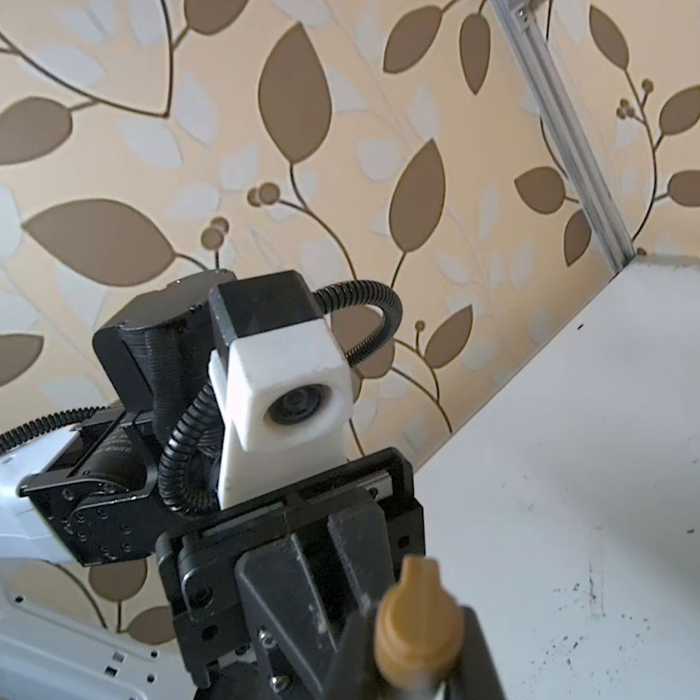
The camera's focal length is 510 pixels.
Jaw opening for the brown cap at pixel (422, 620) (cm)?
1.3
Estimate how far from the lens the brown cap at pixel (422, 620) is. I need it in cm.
7.7
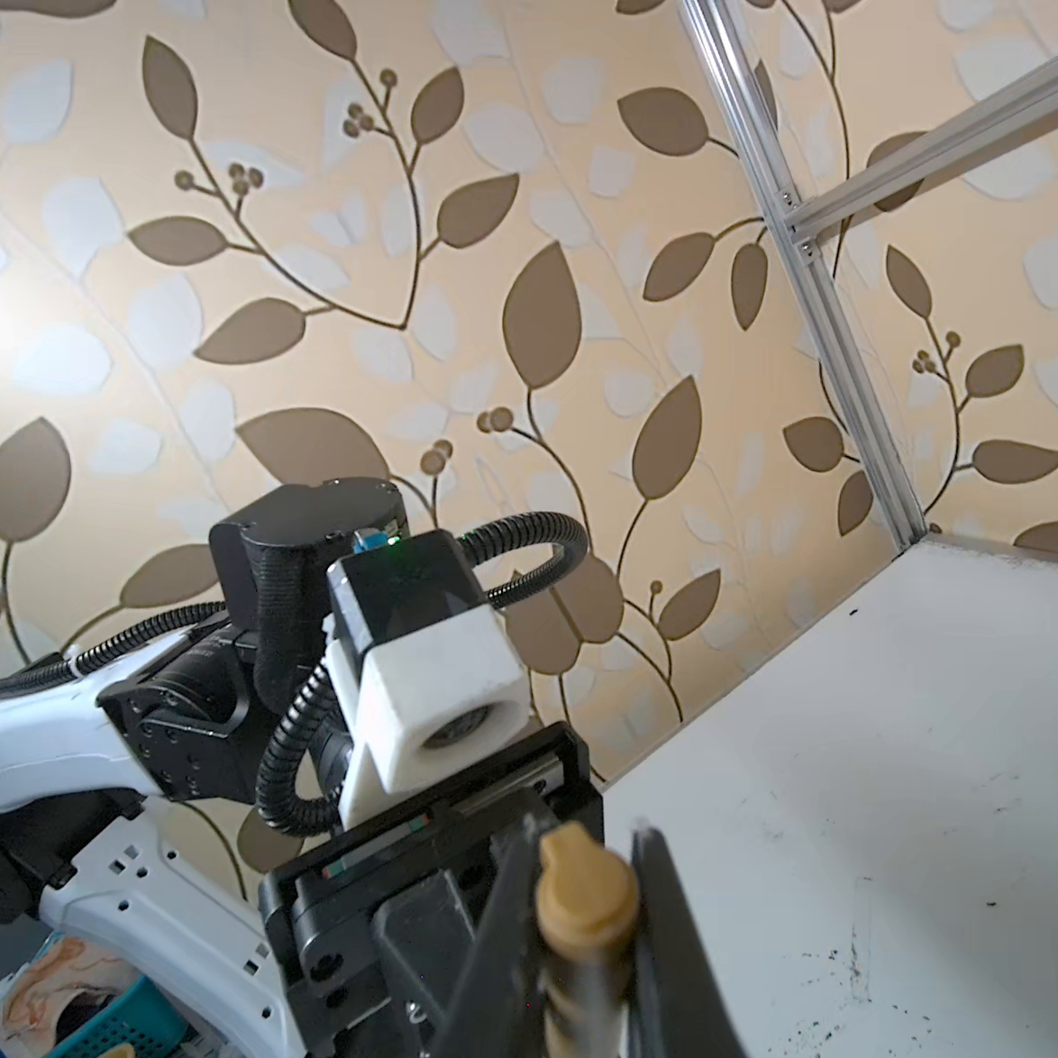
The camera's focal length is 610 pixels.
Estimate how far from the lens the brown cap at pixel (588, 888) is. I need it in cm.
7.4
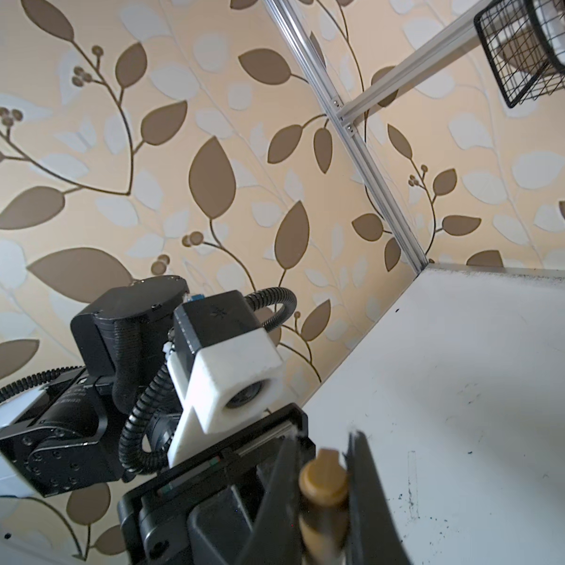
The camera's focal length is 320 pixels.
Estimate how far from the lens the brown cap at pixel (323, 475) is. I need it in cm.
7.5
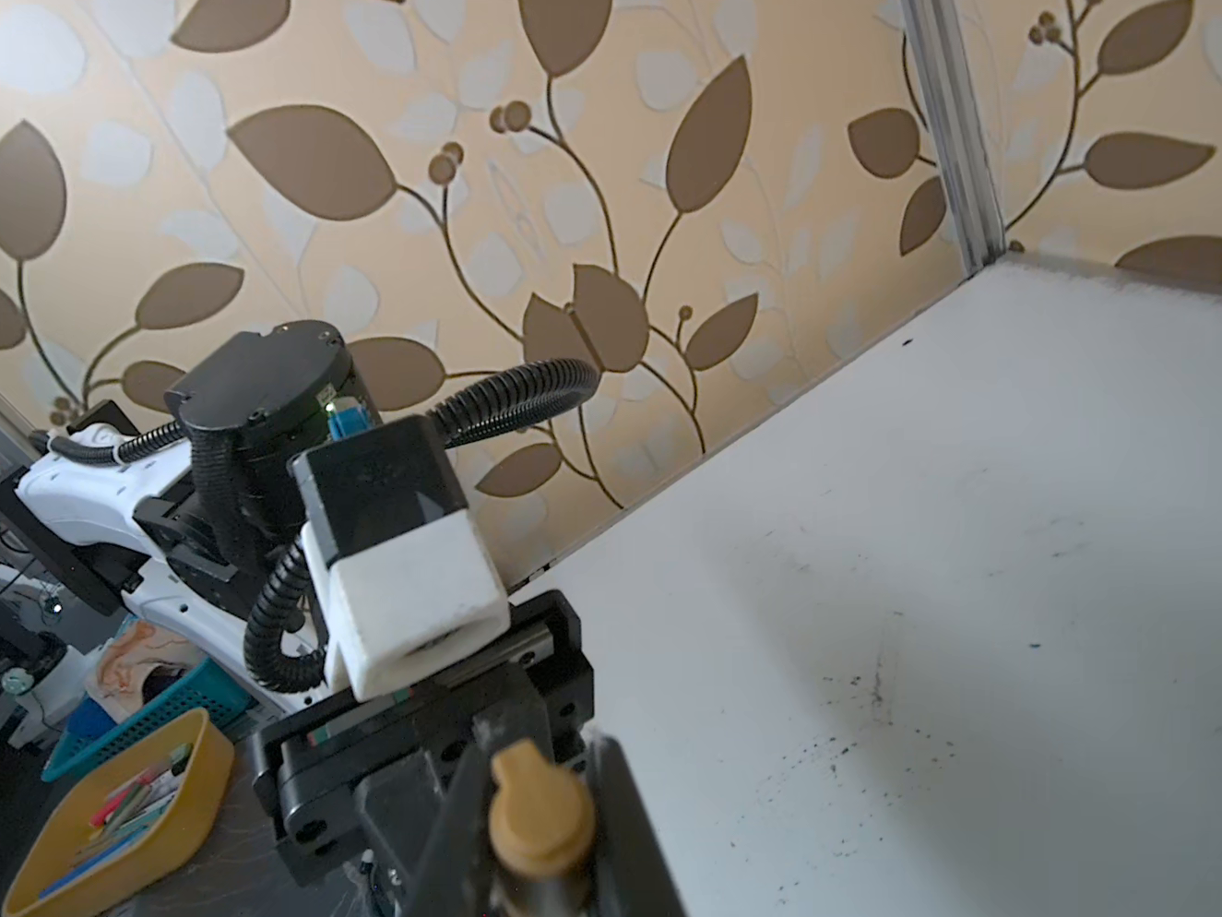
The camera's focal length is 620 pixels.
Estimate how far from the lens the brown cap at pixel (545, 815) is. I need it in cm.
7.0
